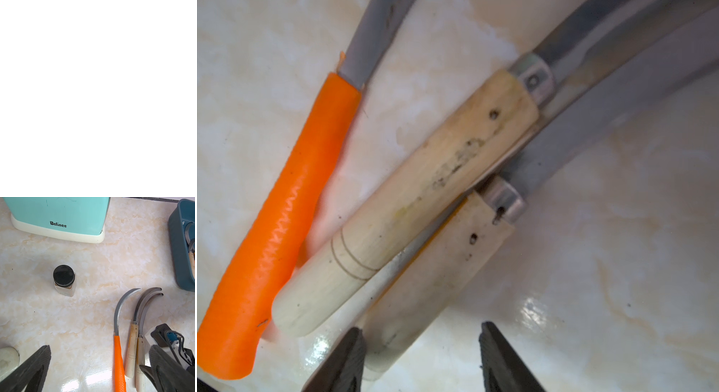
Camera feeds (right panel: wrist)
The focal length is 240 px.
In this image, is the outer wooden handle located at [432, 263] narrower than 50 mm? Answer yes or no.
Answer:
yes
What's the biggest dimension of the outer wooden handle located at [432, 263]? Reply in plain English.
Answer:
The span of the outer wooden handle located at [432, 263] along its longest direction is 72 mm.
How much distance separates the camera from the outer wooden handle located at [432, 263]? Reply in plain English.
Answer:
The estimated depth of the outer wooden handle located at [432, 263] from the camera is 91 mm.
